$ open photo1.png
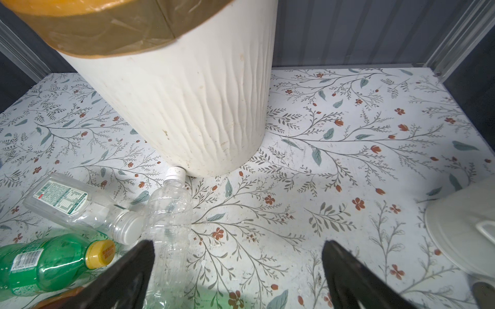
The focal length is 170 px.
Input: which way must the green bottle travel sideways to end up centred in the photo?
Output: right
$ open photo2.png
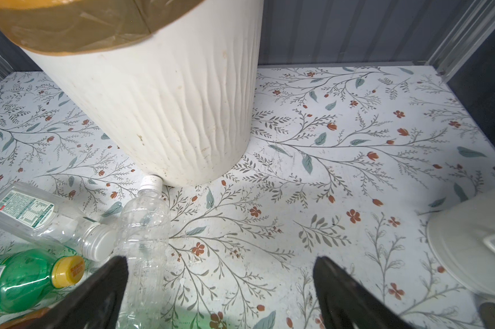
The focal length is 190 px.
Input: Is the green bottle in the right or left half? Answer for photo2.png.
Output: left
